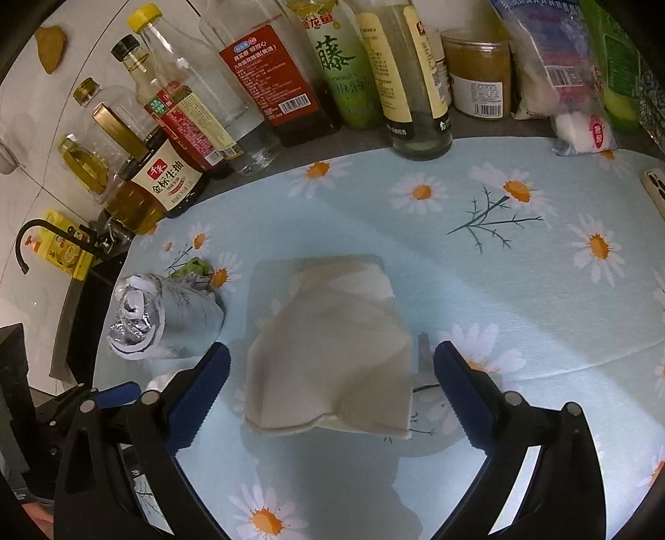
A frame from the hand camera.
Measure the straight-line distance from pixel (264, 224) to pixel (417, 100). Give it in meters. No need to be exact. Approximately 0.16 meters.
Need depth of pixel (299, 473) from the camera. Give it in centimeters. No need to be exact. Approximately 12 centimeters.
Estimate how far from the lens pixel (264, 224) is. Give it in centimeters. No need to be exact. Approximately 22 centimeters.
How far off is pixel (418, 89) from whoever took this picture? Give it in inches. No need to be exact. Approximately 5 inches.
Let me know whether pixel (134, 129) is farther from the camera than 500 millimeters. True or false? False.
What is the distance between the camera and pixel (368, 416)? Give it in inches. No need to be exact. Approximately 4 inches.
